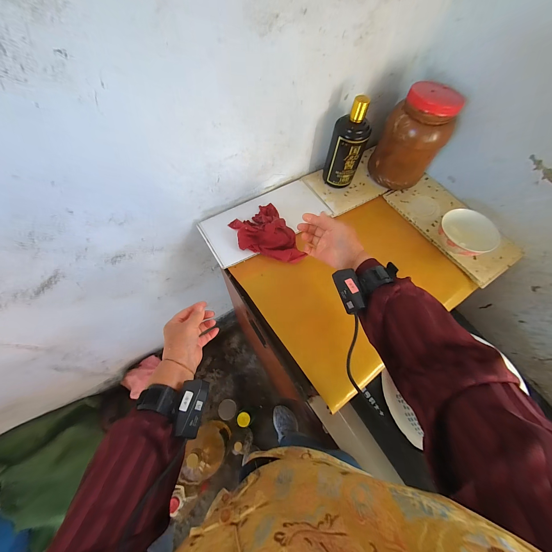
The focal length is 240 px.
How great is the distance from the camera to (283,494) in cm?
26.0

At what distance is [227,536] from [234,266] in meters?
0.405

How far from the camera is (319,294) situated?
0.501 meters

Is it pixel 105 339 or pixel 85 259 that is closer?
pixel 85 259

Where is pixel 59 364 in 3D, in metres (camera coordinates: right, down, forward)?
(-0.637, 0.260, 0.694)

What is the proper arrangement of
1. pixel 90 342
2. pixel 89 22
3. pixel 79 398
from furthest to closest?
pixel 79 398
pixel 90 342
pixel 89 22

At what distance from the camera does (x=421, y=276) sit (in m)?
0.542

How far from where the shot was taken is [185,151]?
41.5 centimetres

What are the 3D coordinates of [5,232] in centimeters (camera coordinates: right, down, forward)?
(-40.9, -6.6, 35.7)

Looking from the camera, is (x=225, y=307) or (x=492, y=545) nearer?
(x=492, y=545)

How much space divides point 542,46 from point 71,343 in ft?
3.853

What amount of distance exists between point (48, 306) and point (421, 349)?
70.5cm

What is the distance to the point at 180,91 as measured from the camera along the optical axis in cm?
34.4

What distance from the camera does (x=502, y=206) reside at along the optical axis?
544mm

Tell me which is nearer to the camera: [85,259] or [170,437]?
[170,437]

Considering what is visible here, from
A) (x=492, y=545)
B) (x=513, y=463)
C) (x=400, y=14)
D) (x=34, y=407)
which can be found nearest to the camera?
(x=492, y=545)

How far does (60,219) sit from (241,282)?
0.321 m

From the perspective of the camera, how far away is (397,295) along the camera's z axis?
348mm

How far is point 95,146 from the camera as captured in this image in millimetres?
336

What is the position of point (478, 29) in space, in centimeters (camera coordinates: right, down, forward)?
(38.1, -46.4, 44.5)

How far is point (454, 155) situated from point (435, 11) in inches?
11.01

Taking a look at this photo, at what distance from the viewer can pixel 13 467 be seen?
2.575 ft

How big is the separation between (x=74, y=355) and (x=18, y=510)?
23.25 inches
